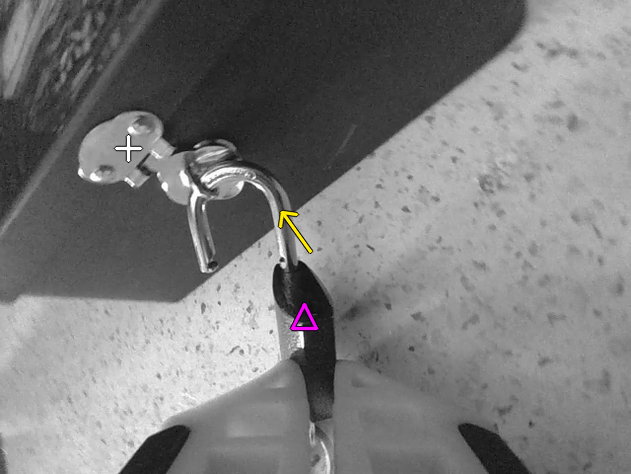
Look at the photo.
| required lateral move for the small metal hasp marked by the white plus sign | left |
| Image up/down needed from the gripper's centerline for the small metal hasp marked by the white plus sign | up |
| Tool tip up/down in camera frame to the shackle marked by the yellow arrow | up |
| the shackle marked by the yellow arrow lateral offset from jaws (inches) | left 0.4 |
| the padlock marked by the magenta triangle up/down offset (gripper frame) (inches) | up 0.7 |
